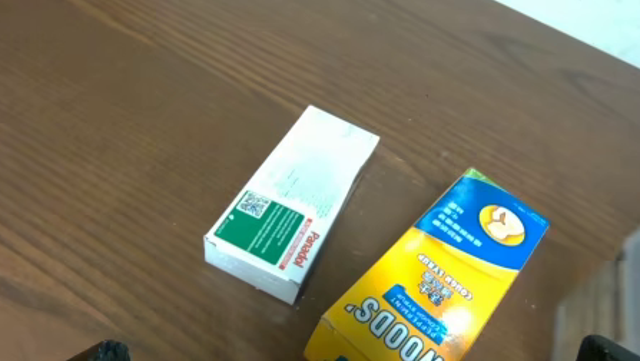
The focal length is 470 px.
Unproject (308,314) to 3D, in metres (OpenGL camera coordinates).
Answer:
(-0.006, -0.068, -0.235)

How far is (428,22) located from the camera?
18.47 inches

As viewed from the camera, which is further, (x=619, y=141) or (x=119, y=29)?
(x=619, y=141)

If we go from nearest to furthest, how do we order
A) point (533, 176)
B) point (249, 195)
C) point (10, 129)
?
point (249, 195) → point (10, 129) → point (533, 176)

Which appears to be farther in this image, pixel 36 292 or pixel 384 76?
pixel 384 76

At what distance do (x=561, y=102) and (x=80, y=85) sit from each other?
0.400 metres

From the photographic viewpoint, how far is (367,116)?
1.147 ft

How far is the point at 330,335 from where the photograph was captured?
0.193 metres

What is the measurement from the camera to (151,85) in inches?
12.60

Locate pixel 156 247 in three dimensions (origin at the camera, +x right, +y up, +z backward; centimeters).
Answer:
(-8.4, -3.4, -24.2)

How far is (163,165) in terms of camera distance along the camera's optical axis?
0.913 feet

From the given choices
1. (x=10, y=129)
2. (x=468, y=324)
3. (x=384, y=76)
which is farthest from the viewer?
(x=384, y=76)

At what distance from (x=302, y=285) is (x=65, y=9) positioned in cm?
27.5

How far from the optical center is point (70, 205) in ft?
0.810

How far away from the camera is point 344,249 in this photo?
26.7 centimetres

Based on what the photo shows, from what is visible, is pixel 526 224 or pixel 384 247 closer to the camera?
pixel 526 224

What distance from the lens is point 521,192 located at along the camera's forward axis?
33.2 centimetres

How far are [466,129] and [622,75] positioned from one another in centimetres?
26.4

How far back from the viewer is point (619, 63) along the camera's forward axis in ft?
1.685

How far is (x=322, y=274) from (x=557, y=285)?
0.152 m

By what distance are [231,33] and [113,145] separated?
0.486 feet

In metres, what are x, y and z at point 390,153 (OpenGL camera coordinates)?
(0.050, 0.018, -0.327)
